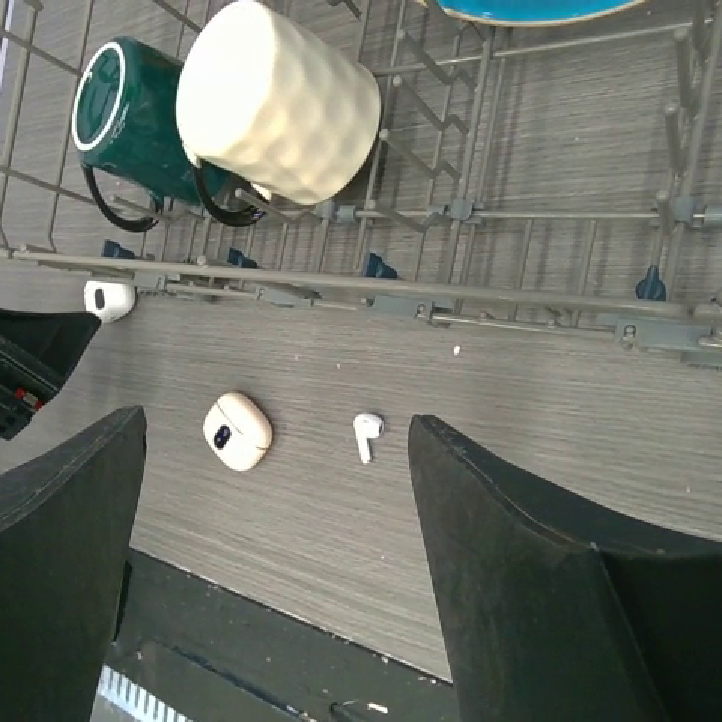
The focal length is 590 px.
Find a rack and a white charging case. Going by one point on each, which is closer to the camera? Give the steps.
Rack: at (421, 241), depth ≈ 36.1 cm
White charging case: at (238, 429), depth ≈ 40.5 cm
Compare the depths: 36.1 < 40.5
Closer: rack
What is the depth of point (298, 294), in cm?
31.5
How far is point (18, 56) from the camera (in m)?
0.66
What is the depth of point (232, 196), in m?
0.39
